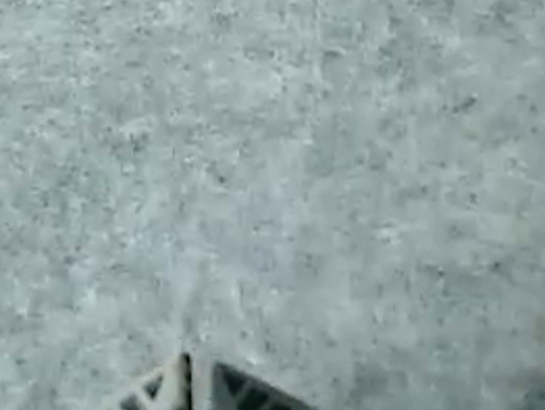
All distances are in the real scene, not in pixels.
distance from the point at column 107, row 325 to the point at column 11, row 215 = 4.0 centimetres
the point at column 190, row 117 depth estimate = 25.1 centimetres
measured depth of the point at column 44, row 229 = 23.7 centimetres
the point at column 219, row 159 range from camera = 24.4 centimetres
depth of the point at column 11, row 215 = 23.9 centimetres
